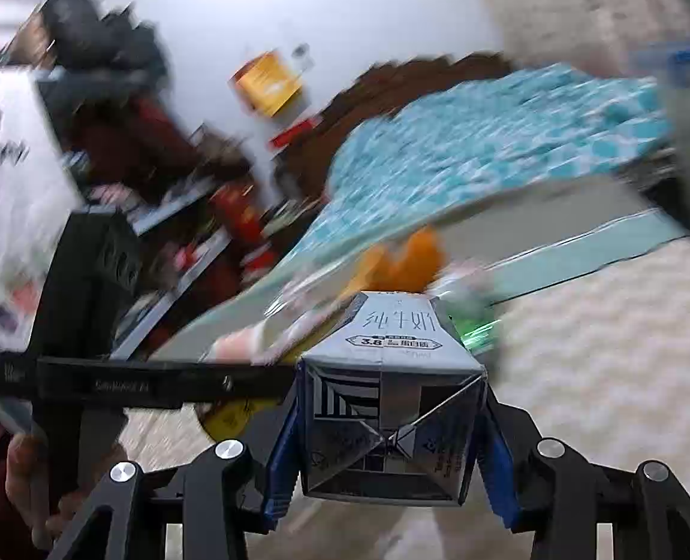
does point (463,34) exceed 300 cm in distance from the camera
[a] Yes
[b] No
[b] No
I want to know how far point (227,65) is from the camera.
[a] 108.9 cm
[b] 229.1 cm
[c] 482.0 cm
[b] 229.1 cm
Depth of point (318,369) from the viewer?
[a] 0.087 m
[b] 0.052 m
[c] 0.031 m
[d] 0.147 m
[a] 0.087 m
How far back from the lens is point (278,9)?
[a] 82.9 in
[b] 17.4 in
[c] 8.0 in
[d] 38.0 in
[a] 82.9 in
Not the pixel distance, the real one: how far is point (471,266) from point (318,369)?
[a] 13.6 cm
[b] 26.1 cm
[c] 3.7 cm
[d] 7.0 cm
[b] 26.1 cm
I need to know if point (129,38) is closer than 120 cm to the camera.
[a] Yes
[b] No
[b] No
